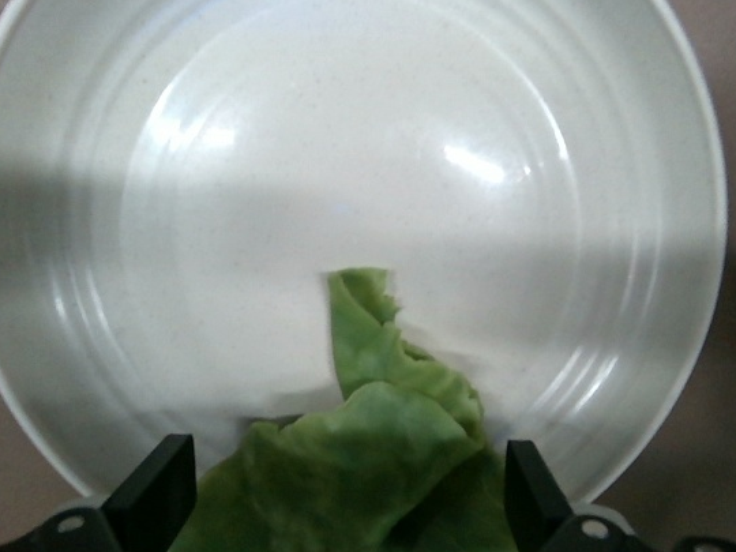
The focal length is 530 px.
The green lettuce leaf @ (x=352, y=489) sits 2cm from the gripper's fingertips.
